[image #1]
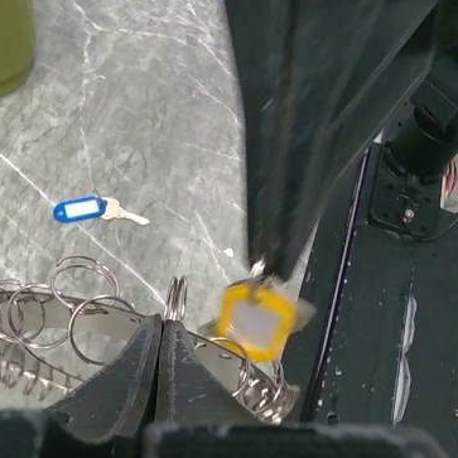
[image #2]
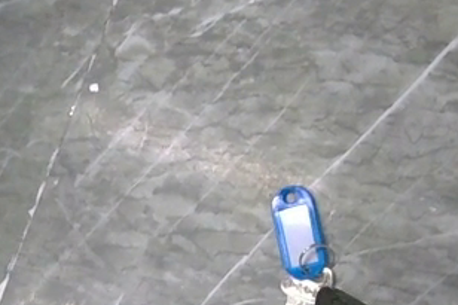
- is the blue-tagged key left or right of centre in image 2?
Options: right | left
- right
